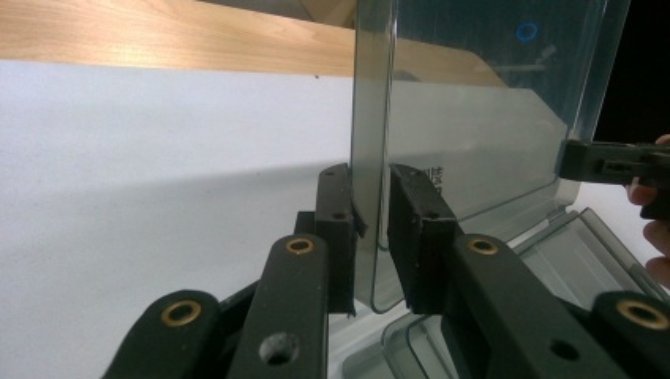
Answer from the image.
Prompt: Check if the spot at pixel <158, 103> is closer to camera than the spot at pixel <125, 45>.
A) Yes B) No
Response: A

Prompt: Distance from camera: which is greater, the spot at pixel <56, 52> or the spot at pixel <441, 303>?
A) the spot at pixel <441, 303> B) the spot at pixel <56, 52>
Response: B

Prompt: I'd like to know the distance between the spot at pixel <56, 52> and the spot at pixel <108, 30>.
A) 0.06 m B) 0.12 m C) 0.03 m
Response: C

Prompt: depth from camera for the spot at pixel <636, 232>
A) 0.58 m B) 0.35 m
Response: B

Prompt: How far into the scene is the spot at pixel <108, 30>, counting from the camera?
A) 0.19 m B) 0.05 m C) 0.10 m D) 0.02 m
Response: A

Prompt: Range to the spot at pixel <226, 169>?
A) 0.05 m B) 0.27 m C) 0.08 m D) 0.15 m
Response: D

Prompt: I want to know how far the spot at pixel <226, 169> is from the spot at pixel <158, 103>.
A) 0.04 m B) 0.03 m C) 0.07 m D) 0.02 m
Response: A

